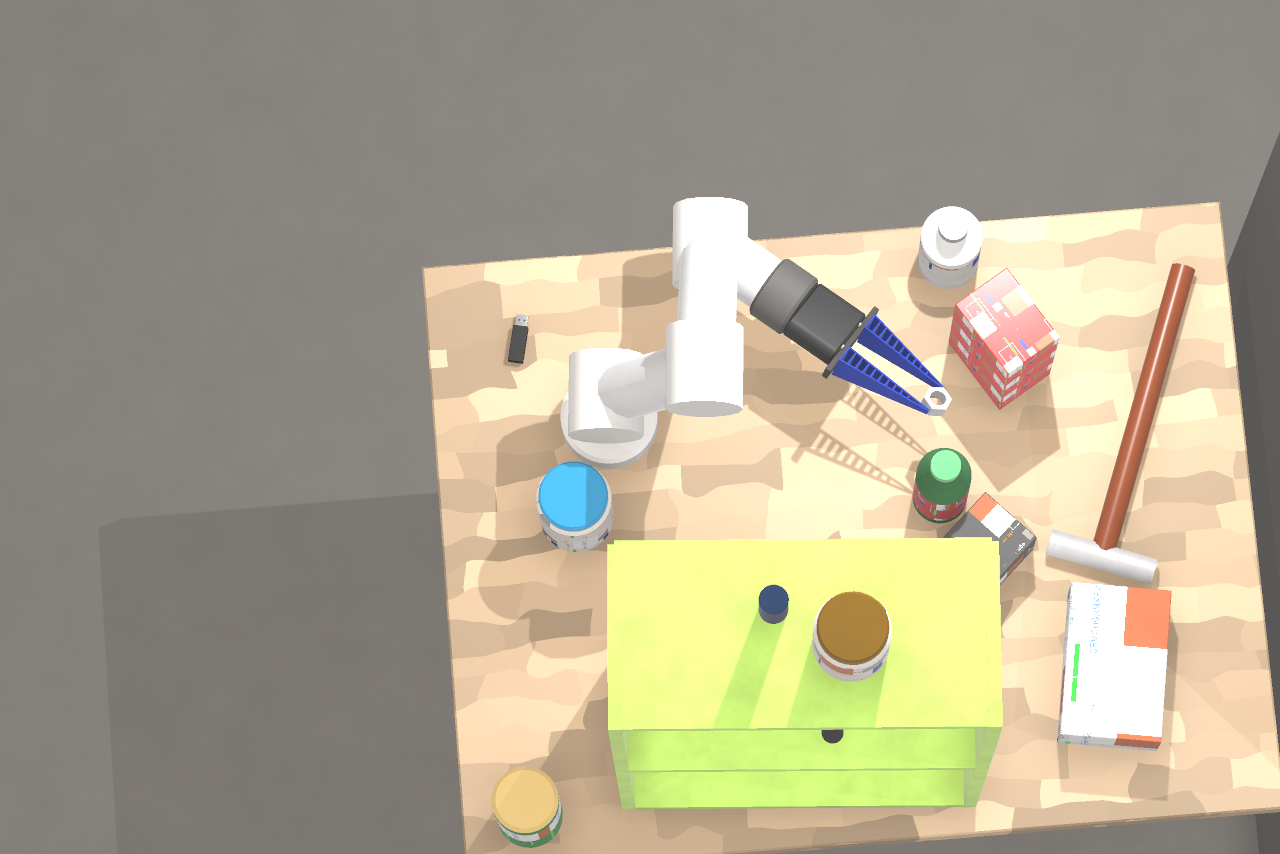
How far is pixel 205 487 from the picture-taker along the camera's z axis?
5.749m

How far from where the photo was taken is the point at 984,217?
5.796 meters

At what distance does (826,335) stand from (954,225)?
16.9cm

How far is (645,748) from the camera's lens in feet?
15.643

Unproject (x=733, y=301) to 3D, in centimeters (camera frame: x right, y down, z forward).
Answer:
(9.2, -12.4, 493.2)

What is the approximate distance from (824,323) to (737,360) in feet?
0.601

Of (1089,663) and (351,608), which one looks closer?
(1089,663)

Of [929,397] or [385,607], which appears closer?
[929,397]

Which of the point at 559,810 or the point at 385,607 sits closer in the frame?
the point at 559,810

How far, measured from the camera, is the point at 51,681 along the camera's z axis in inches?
224.62

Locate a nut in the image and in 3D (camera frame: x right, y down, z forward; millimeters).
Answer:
[939, 395], at (299, -31, 5005)

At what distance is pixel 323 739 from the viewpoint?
5.685 metres

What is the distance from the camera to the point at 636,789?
16.481ft

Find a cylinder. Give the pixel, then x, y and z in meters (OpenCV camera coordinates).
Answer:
(773, 604), at (0.119, 0.159, 4.476)

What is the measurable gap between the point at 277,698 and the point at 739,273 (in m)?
0.979

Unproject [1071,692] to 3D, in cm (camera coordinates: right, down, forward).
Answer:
(43.0, 26.5, 498.7)

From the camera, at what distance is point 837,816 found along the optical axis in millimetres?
5026

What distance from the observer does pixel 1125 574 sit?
198.89 inches

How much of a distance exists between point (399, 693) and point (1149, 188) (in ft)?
3.430
